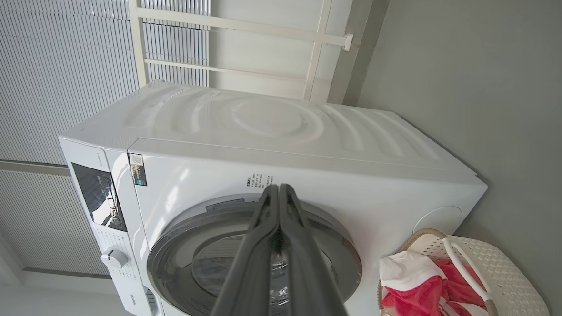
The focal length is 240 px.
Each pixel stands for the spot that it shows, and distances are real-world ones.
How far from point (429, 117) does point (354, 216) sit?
1.363ft

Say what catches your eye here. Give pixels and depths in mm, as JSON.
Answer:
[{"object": "basket", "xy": [506, 277], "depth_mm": 377}, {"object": "clothes", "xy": [424, 291], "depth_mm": 466}, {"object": "washing machine door", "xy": [191, 254], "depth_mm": 519}]

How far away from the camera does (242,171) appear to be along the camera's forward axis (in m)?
0.432

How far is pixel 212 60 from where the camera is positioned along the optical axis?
47.47 inches

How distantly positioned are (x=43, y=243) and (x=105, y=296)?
70.4cm

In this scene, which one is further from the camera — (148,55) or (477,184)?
(148,55)

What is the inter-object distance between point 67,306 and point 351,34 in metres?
3.004

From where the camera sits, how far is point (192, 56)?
1.195m

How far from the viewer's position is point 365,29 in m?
1.010

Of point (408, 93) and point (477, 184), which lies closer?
point (477, 184)

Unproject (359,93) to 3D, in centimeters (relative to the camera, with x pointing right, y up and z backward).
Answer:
(38.4, 31.8, -115.2)

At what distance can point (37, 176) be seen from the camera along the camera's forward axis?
1.526 m

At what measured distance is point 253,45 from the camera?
117.7cm

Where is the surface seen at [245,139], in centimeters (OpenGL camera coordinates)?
(-7.7, 4.1, -49.4)

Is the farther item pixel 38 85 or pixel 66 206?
pixel 66 206

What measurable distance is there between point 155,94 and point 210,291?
57.8cm

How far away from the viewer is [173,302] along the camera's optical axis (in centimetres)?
56.3

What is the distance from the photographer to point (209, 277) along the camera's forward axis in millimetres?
619
